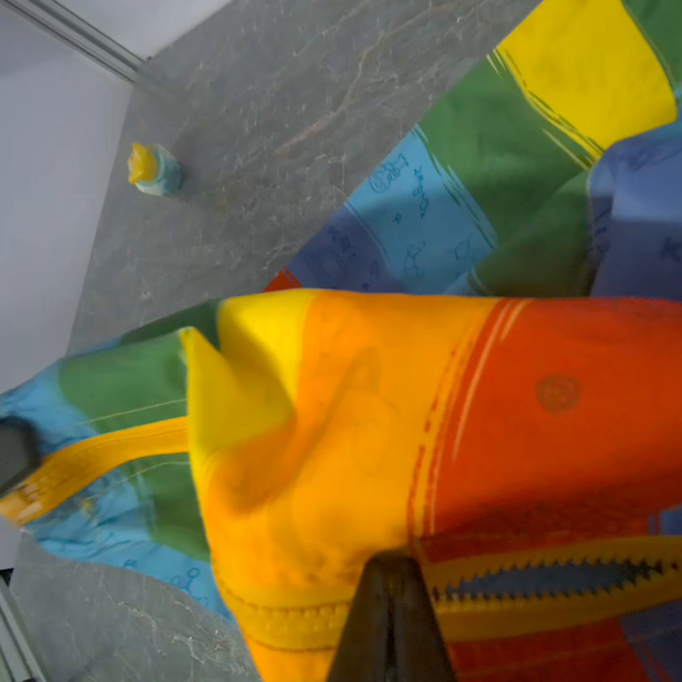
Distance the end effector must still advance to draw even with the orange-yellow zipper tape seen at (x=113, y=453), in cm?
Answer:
7 centimetres
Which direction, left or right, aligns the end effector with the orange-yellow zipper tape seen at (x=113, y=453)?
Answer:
left
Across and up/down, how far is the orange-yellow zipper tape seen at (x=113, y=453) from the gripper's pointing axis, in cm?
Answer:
left by 11 centimetres; down by 3 centimetres
